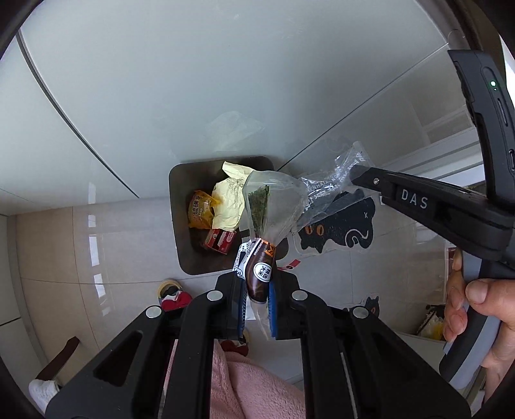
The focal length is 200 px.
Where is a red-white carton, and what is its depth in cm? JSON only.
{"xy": [220, 241], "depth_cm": 43.0}
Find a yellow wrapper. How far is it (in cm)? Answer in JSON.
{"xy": [201, 209], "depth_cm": 41.1}
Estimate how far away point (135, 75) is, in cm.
12.3
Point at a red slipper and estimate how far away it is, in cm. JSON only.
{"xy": [169, 286], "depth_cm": 57.9}
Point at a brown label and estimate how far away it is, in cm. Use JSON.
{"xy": [260, 268], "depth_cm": 9.5}
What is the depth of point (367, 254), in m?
0.914
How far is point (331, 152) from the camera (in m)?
0.407
